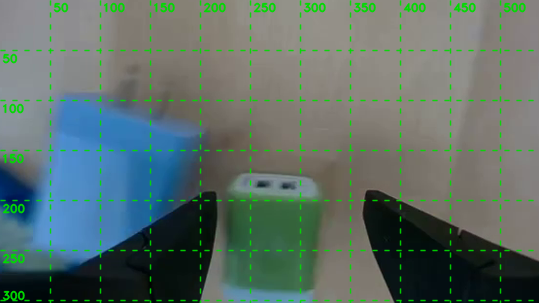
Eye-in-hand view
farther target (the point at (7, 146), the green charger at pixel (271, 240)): The point at (7, 146).
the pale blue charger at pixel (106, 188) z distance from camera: 10.2 cm.
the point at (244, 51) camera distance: 12.0 cm.
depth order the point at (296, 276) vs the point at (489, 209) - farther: The point at (489, 209).
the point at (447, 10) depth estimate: 11.8 cm.
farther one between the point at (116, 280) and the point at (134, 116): The point at (134, 116).
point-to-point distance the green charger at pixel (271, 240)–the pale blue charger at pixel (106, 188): 5.6 cm.
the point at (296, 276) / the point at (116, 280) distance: 6.4 cm.
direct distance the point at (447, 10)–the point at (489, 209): 8.1 cm.
